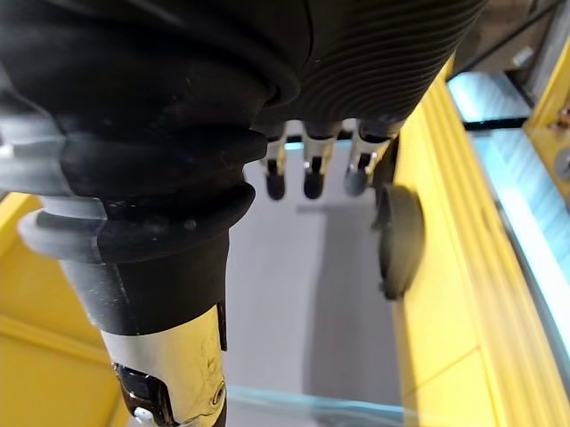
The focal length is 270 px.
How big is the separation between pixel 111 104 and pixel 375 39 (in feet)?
0.196

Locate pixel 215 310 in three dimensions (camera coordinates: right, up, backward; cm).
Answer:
(-2.2, -2.9, -9.1)

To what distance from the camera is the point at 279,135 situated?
0.128 meters

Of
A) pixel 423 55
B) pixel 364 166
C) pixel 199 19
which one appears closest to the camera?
pixel 199 19

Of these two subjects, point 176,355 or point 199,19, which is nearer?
point 199,19

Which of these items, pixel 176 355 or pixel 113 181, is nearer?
pixel 113 181

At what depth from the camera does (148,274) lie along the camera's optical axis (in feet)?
0.233

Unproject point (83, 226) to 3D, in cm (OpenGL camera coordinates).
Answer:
(-4.3, 0.0, -5.9)

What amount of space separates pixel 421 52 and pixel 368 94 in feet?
0.057

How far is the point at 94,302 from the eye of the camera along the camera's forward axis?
2.95 inches

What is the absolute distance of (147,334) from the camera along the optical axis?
0.269ft

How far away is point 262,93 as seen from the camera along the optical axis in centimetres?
6.4

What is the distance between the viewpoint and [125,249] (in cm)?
6.1

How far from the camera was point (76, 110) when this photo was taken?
0.046 m

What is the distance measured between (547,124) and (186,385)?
1197 mm

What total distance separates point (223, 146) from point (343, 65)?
0.131 ft

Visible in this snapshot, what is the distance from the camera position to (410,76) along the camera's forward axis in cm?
7.8

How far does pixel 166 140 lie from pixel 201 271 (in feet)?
0.130

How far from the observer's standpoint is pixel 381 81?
0.259 feet

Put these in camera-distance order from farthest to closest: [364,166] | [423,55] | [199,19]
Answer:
[364,166]
[423,55]
[199,19]

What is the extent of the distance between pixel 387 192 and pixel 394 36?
0.474 meters

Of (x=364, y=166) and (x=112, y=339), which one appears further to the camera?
(x=364, y=166)

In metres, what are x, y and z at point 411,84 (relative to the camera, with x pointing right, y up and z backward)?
(0.040, 0.043, -0.082)
